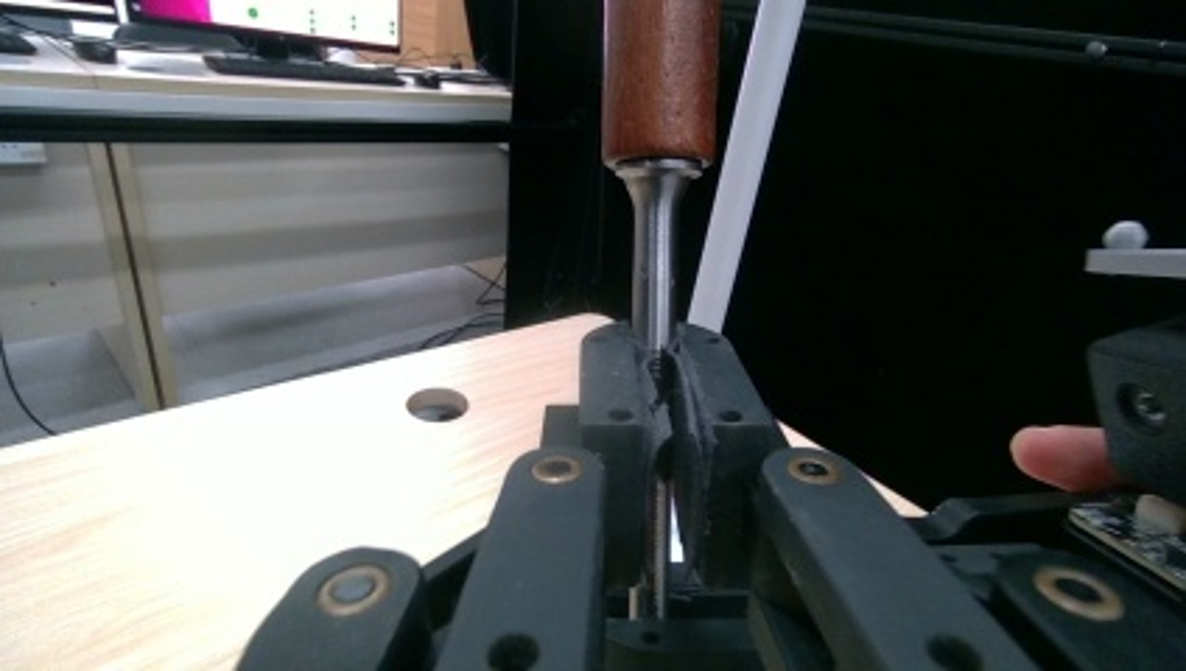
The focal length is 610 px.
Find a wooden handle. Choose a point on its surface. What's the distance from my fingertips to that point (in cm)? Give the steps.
Where the fingertips would meet: pixel (645, 376), depth: about 11.4 cm
Wooden handle: pixel (661, 32), depth: about 10.0 cm
Forward = object depth - fingertip depth = 10.0 - 11.4 = -1.4 cm
Right of the fingertips: about 0.2 cm
Down from the fingertips: about -5.8 cm
Straight-line distance = sqrt(forward^2 + right^2 + down^2) = sqrt((-1.4)^2 + 0.2^2 + (-5.8)^2) = 6.0 cm
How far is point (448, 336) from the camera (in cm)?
193.7
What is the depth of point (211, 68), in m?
1.313
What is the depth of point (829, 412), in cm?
107.5
